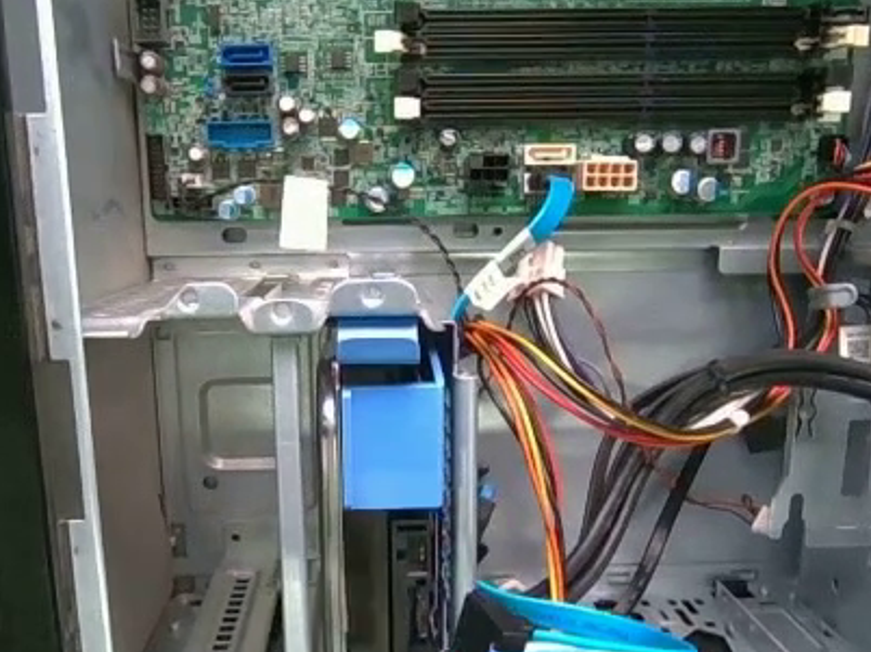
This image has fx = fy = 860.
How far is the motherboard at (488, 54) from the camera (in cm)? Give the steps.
Real size ~ 24.3 cm
Opposite edges: (135, 54), (850, 54)
Size in pixels = 850 - 135 = 715 px
Distance from the camera = focal length * real size / size in pixels = 860 * 24.3 / 715 = 29.2 cm
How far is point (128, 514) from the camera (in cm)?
28.5
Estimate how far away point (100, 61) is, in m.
0.262
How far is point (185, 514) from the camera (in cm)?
34.9
